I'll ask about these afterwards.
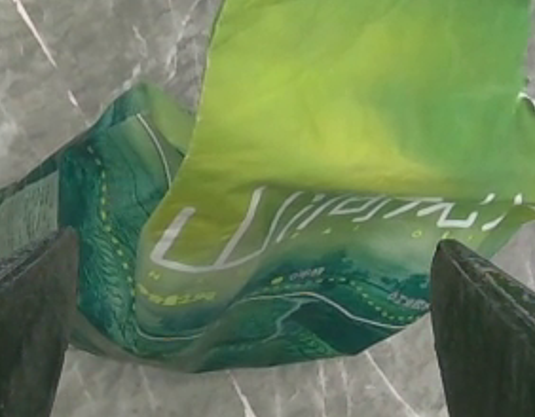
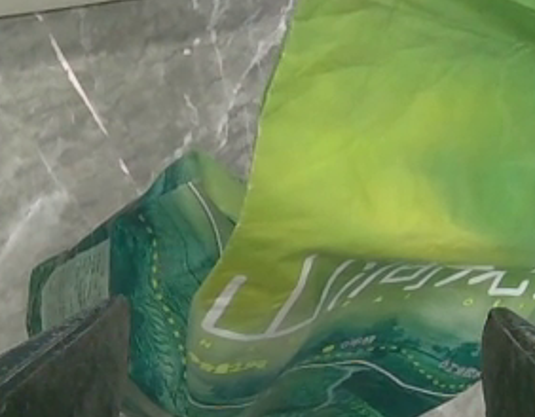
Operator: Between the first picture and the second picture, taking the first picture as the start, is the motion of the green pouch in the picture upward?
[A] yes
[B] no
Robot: [B] no
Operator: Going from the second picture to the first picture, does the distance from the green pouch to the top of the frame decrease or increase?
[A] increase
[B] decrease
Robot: [B] decrease
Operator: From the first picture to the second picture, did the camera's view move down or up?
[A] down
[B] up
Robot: [B] up
